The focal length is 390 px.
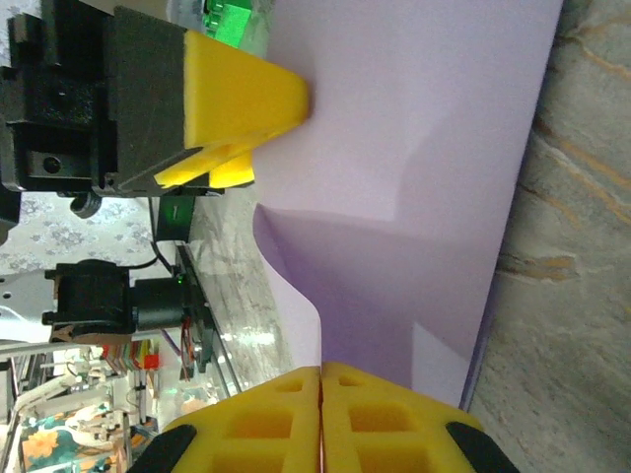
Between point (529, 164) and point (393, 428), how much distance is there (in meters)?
0.069

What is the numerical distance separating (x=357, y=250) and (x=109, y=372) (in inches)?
53.64

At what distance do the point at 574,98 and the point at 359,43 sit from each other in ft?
0.271

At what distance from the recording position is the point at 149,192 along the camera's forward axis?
0.150 metres

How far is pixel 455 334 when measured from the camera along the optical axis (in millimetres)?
113

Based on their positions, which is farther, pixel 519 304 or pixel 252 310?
pixel 252 310

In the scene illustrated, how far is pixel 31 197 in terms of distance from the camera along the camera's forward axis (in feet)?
2.038

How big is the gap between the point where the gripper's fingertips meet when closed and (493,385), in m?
0.049

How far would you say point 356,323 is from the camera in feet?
0.484

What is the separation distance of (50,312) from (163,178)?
330 millimetres

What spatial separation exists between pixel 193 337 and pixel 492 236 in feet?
1.347

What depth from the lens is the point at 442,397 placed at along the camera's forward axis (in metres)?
0.117

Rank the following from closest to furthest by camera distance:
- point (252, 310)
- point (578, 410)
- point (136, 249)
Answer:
point (578, 410) < point (252, 310) < point (136, 249)

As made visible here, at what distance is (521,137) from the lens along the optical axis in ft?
0.309

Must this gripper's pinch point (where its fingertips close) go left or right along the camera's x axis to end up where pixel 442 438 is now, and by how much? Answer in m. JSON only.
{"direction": "right", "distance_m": 0.018}

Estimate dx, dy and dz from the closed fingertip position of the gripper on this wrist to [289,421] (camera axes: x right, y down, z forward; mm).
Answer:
(-6, -2, -23)

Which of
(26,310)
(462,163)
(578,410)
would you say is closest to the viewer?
(578,410)

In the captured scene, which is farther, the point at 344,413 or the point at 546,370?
the point at 546,370

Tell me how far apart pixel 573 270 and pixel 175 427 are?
8.7 centimetres

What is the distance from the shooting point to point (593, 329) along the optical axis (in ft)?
0.269

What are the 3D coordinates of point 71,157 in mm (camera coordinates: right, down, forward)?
(-94, -31, 147)

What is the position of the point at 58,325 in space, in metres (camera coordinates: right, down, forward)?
(-0.256, 0.088, 0.377)

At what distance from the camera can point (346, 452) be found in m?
0.056

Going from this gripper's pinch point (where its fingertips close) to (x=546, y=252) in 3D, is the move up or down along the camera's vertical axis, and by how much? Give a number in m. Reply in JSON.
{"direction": "up", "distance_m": 0.032}

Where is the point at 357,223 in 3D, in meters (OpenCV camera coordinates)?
(0.016, -0.005, 0.148)

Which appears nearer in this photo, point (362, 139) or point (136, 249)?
point (362, 139)

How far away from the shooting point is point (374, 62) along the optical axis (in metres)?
0.137
